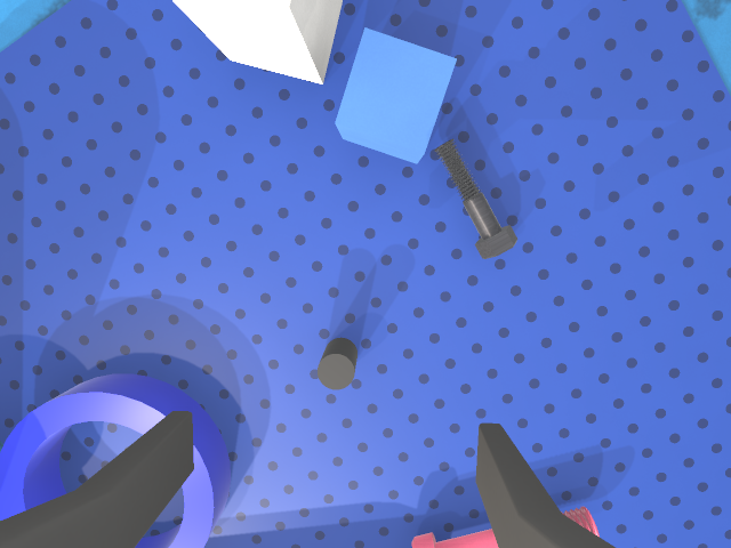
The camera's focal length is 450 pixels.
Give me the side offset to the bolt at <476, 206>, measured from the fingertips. Right 5.1 centimeters
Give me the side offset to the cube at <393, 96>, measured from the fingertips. Right 1.4 centimeters
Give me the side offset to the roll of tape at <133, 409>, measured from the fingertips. Left 10.1 centimeters
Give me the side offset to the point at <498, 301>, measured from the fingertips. Right 6.6 centimeters
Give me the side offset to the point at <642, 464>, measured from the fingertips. Right 13.9 centimeters
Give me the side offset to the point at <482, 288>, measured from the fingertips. Right 5.8 centimeters
